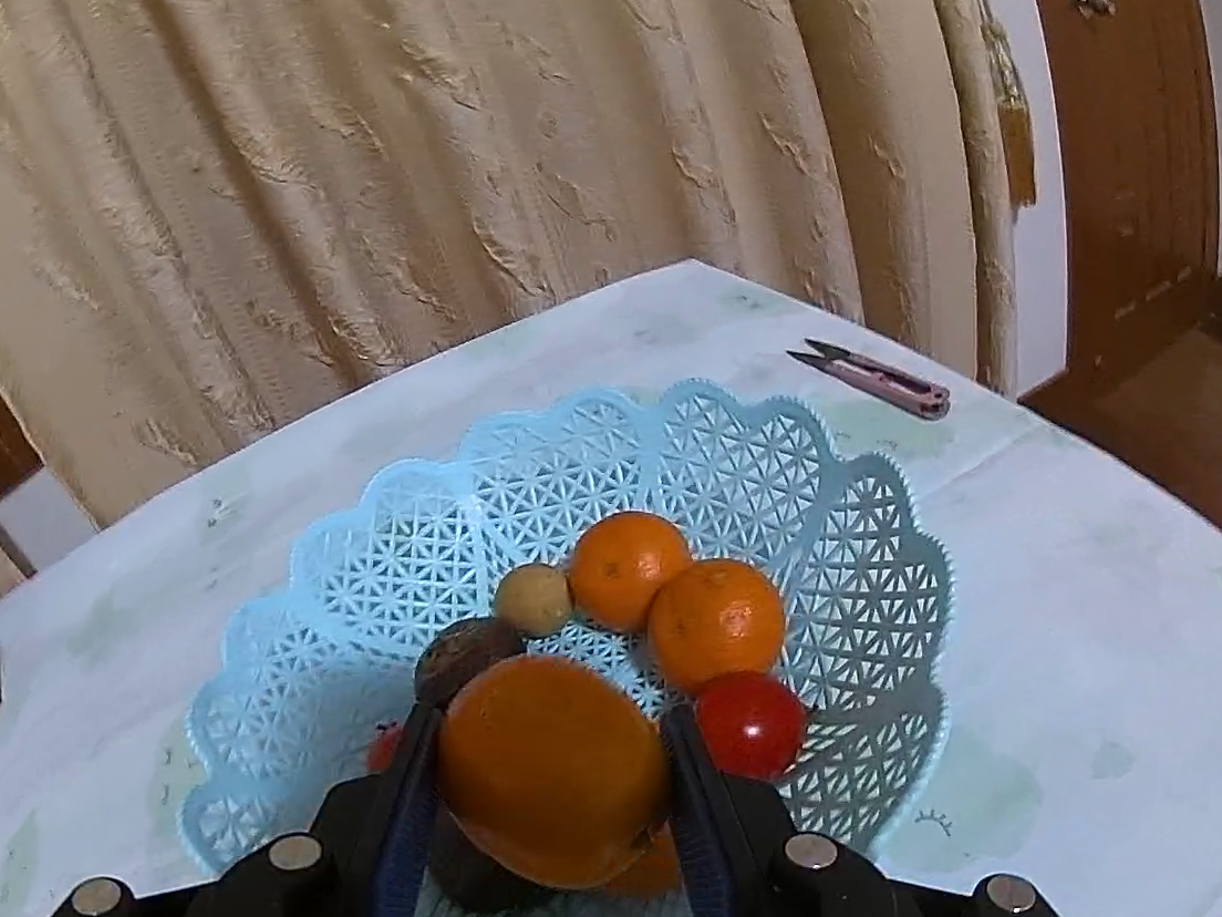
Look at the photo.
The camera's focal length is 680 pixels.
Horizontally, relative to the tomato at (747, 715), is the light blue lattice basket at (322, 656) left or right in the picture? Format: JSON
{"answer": "left"}
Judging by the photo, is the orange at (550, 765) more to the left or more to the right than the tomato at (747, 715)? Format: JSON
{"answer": "left"}
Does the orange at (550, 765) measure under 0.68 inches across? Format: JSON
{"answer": false}
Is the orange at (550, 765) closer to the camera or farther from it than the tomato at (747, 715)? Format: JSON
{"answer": "closer"}
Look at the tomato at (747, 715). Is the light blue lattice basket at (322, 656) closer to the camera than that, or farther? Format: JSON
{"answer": "farther"}
